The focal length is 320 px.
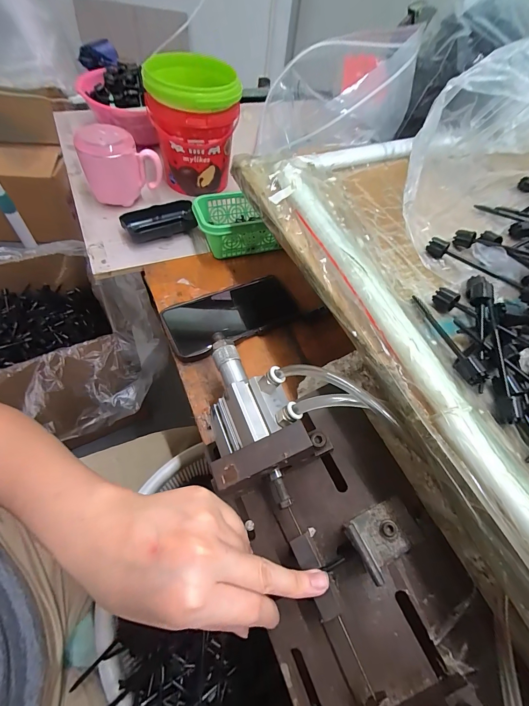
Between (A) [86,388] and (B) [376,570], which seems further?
(A) [86,388]

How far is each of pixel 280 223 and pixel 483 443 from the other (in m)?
0.25

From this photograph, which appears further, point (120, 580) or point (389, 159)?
point (389, 159)

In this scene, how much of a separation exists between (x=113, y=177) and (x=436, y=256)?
1.462 feet

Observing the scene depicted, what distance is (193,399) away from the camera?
1.137 feet

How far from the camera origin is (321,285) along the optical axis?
0.27 meters

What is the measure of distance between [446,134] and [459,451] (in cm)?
40.5

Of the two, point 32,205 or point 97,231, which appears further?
point 32,205

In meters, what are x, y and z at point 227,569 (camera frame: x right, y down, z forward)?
(-0.020, 0.119, 0.175)

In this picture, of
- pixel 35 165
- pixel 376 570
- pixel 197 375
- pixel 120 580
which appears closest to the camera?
pixel 120 580

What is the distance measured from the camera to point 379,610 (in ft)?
0.74

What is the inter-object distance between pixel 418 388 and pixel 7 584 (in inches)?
16.22

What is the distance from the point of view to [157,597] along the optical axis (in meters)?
0.16

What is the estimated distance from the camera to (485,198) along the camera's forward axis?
37.3 cm

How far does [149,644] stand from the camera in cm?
36.4

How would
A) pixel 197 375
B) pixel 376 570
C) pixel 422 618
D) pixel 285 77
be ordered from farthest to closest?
pixel 285 77
pixel 197 375
pixel 422 618
pixel 376 570

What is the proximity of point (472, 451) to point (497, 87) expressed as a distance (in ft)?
1.03

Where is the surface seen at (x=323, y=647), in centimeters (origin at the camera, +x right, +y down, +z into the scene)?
(4.1, 20.6, 22.3)

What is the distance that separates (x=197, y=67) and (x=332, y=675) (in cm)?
71.5

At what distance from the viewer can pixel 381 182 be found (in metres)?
0.36

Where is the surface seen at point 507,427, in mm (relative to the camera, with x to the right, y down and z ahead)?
(158, 49, 208)

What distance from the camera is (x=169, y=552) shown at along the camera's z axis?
0.557 feet

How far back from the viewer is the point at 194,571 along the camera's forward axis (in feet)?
0.54
